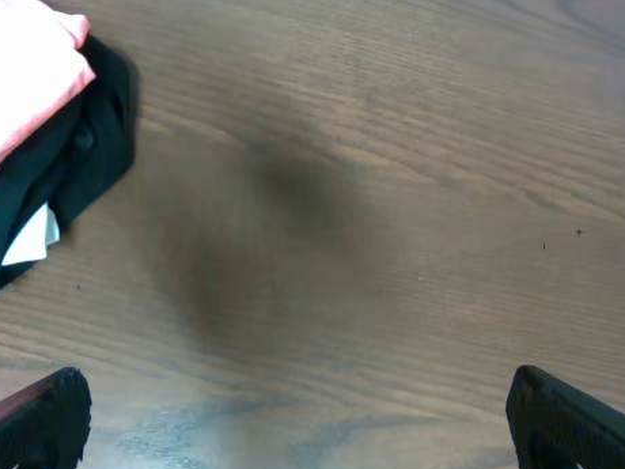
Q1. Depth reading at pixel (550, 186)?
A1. 39.6cm from the camera.

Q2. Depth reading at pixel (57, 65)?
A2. 23.5cm from the camera.

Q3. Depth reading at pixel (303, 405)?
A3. 29.8cm from the camera.

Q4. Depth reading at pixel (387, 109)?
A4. 39.0cm from the camera.

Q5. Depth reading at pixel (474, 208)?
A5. 37.4cm from the camera.

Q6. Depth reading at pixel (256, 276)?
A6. 32.0cm from the camera.

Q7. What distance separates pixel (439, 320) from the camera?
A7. The depth is 33.6cm.

